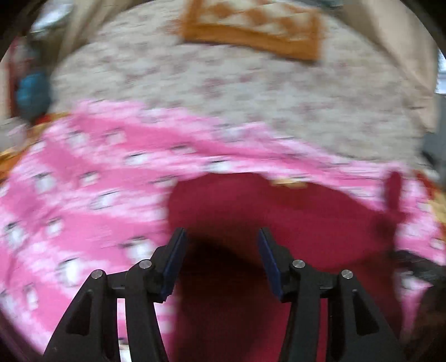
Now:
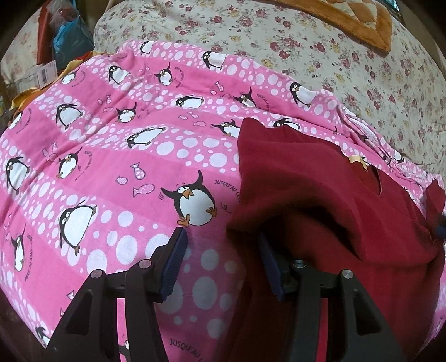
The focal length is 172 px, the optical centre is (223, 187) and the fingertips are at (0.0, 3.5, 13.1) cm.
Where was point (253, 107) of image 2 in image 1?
[189, 154]
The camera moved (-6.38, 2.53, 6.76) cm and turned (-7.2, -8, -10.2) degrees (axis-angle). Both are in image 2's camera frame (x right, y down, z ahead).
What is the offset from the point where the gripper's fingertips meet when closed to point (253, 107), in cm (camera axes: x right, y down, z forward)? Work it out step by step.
In image 1: (189, 154)
Lens distortion: too large to triangulate
Estimated depth ≈ 30.2 cm
Right of the camera ≈ 5.8 cm
Down from the camera ≈ -15.2 cm
From the fingertips = (right, down, depth) − fingertips = (5.8, -15.2, 30.2) − (0.0, 3.5, 13.1) = (5.8, -18.7, 17.1) cm
Is that point where the fingertips would close? no
